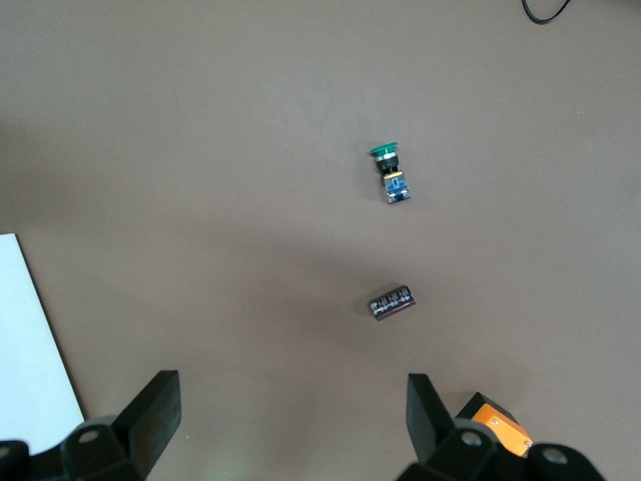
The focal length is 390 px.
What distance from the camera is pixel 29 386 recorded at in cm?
53.5

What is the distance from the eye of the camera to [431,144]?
1.776 ft

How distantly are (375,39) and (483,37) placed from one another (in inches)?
5.71

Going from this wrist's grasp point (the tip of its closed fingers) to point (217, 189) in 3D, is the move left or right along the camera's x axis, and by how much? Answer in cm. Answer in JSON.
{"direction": "left", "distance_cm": 14.1}

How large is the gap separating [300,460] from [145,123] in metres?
0.574

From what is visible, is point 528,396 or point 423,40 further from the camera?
point 528,396

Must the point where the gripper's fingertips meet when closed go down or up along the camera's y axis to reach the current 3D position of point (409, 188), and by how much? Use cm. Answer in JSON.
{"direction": "up", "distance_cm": 13.6}

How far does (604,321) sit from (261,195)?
0.545 m

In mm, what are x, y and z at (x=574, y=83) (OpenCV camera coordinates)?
(342, -216, 522)

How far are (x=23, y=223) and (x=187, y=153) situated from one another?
0.275 metres

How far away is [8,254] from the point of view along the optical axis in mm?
550

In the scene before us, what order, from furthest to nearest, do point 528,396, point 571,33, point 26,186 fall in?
point 528,396 → point 26,186 → point 571,33

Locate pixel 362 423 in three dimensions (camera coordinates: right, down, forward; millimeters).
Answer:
(63, 290, 617)

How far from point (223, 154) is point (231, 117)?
5.3 cm

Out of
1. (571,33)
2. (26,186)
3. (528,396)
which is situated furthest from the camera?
(528,396)

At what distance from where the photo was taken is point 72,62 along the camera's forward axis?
534 mm

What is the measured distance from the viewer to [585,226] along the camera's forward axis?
55.5cm

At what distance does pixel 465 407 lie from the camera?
604mm

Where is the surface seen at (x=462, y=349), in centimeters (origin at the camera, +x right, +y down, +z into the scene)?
(21.3, 16.4, 59.2)

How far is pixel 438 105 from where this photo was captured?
1.746ft

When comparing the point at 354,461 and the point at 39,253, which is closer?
the point at 39,253

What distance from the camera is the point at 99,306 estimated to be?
0.595m

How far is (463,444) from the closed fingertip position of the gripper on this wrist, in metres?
0.078

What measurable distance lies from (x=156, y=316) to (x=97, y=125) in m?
0.291

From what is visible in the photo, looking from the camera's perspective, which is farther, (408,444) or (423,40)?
(408,444)

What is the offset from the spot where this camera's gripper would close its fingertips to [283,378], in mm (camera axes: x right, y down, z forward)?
(-50, 154, 444)

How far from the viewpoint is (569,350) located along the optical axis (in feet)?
1.928
